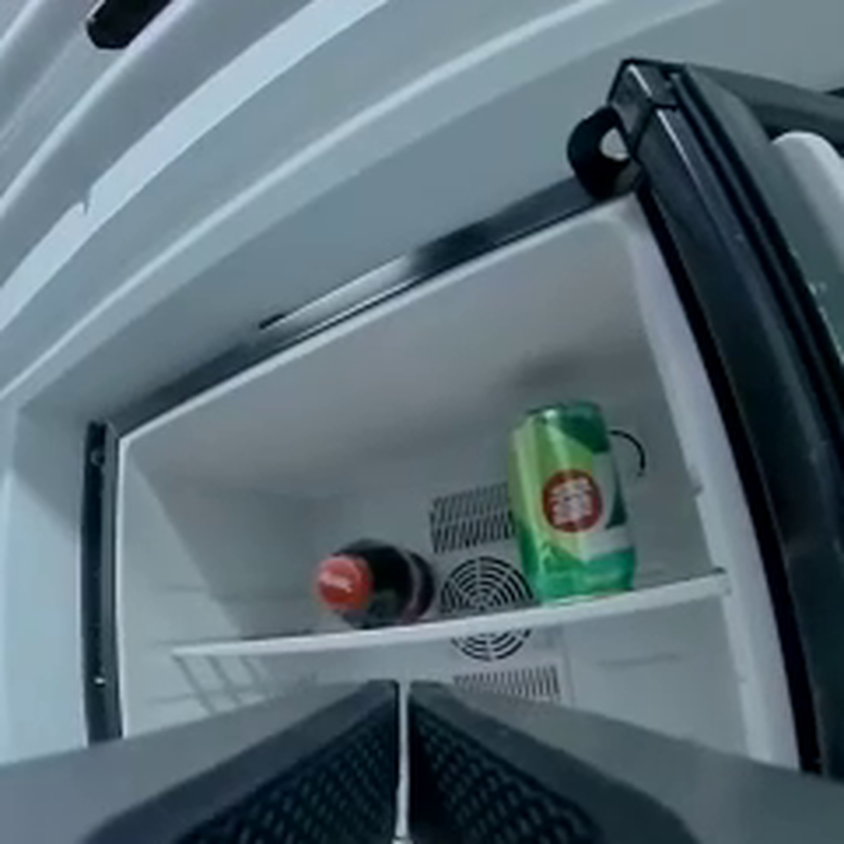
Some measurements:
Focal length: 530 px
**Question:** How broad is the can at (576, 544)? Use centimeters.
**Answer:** 5.9 centimeters

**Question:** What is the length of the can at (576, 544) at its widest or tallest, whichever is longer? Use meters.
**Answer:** 0.105 meters

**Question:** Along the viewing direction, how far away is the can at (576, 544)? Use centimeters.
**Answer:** 26.5 centimeters

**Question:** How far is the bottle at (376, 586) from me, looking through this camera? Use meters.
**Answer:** 0.299 meters

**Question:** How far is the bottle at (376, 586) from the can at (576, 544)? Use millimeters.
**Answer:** 116 millimeters

